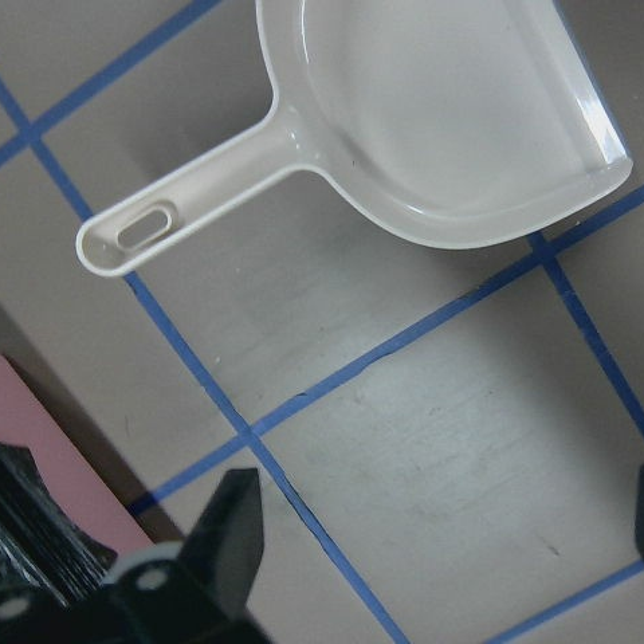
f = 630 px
Prompt: How wide do my fingers need to spread to hold the handle?
A. 3cm
B. 7cm
Response: A.

Prompt: How long does the handle measure from end to end?
A. 13cm
B. 28cm
C. 6cm
Response: A.

Prompt: Range to the handle?
A. 104cm
B. 58cm
C. 185cm
D. 33cm
Response: D.

